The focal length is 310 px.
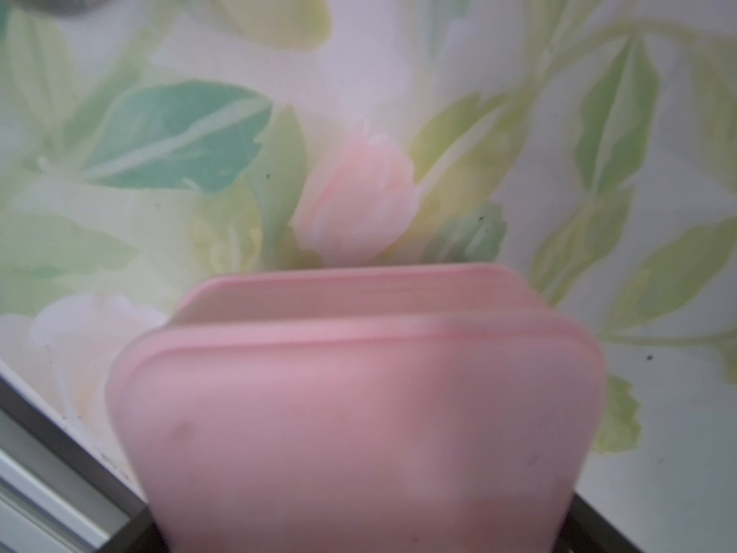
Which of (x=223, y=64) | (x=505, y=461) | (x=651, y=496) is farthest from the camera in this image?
(x=651, y=496)

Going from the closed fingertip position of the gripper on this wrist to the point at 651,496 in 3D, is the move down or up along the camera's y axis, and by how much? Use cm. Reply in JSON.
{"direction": "down", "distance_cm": 4.1}

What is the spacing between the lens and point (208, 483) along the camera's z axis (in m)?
0.052

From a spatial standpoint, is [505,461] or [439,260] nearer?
[505,461]

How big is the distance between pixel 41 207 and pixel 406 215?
0.101 meters

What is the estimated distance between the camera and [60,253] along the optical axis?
0.292 ft

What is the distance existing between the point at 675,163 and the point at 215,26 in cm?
13.0

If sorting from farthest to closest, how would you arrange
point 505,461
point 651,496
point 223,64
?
point 651,496, point 223,64, point 505,461

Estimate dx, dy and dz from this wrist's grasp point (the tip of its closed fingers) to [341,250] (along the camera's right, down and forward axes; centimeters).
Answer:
(-0.8, -6.1, 0.1)

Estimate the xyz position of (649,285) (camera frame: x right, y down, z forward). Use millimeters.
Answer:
(95, 3, 105)

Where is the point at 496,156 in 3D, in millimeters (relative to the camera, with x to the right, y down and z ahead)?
(36, -31, 89)

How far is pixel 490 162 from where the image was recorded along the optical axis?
0.089 metres

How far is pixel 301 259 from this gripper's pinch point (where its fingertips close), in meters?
0.062

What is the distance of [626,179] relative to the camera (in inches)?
3.67

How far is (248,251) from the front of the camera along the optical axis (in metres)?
0.092

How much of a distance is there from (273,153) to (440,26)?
0.168ft

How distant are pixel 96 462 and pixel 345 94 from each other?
0.151m

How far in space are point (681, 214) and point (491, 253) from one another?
0.198ft

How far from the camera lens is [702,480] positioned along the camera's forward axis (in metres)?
0.140

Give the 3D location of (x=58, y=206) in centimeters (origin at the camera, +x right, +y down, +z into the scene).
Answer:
(-8.5, -1.8, 8.5)

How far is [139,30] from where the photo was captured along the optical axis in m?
0.074

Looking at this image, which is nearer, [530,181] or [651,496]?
[530,181]

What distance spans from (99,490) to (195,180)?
0.408 feet

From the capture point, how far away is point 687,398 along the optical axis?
0.403 ft

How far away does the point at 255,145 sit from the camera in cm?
8.4

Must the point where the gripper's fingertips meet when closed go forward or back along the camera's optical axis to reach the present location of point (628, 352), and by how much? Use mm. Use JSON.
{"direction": "forward", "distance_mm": 21}
